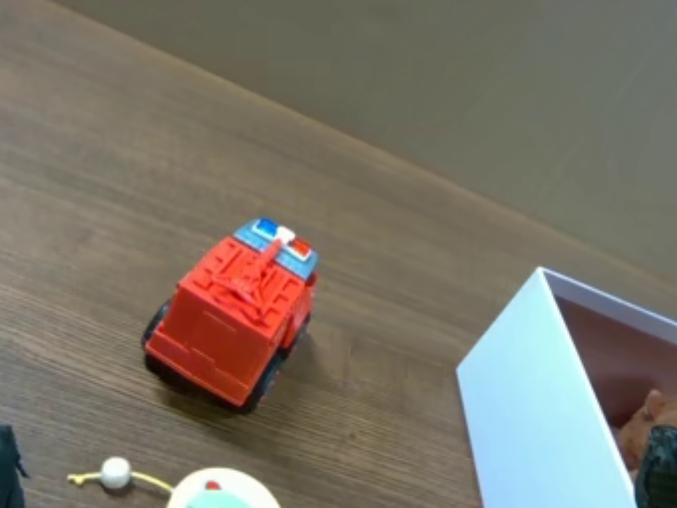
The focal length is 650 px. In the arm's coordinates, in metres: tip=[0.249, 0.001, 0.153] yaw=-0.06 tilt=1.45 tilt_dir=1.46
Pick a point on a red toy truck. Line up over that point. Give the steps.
Red toy truck: at (225, 327)
Where the gripper would land: below the image
Offset right in the image ≈ 0.004 m
Offset up in the image ≈ 0.141 m
Image right, in the arm's axes = (cos(yaw), sin(yaw)) = (cos(-0.06), sin(-0.06)) = (0.998, -0.060)
Image up, in the arm's axes = (-sin(yaw), cos(yaw)) = (0.060, 0.998)
Move = offset right * image right + offset up * image up = 0.004 * (0.998, -0.060) + 0.141 * (0.060, 0.998) = (0.012, 0.140) m
Goal = tip + move = (0.249, 0.001) + (0.012, 0.140) = (0.261, 0.141) m
Length of the move = sqrt(0.012^2 + 0.140^2) = 0.141 m
Lined up already (within 0.02 m)? 0.141 >= 0.02, so no
